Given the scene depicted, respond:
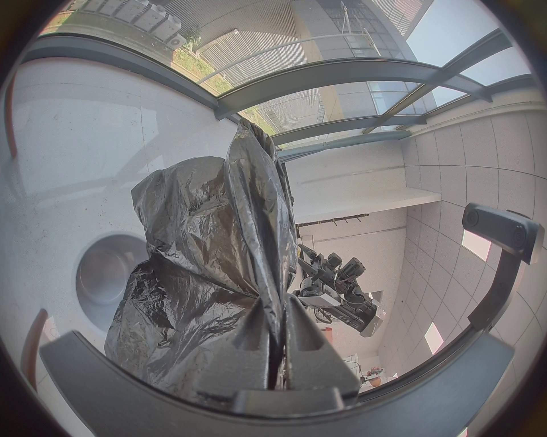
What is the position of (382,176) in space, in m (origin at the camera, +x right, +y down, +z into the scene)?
(2.013, -0.779, 2.256)

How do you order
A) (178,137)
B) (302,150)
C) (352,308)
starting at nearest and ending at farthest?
1. (352,308)
2. (178,137)
3. (302,150)

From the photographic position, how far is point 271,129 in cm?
170.3

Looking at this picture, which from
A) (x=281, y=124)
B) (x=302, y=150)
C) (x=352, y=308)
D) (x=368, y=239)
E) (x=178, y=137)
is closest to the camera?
(x=352, y=308)

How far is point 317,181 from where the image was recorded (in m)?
2.659

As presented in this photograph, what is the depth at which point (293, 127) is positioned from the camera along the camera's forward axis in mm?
1776

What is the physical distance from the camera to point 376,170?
2289 mm

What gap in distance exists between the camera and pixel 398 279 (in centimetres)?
323.3

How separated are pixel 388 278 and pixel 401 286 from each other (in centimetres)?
50.1

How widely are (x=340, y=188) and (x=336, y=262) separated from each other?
8.173 ft

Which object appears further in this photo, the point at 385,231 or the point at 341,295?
the point at 385,231

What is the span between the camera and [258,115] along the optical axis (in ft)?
4.313

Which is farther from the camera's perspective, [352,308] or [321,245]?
[321,245]

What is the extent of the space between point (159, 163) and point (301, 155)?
2318 mm

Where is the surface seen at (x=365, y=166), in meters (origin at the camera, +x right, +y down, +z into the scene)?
(1.729, -0.970, 2.372)

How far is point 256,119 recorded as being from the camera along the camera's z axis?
1366 millimetres

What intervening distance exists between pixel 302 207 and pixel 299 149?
109.2 cm

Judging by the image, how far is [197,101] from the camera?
0.692 m

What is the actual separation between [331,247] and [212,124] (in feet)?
12.039

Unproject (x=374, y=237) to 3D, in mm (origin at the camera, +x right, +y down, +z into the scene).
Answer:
(2595, 476, 3292)

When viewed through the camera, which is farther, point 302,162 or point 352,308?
point 302,162

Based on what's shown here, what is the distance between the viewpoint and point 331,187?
2616mm

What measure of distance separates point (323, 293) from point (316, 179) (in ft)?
8.266
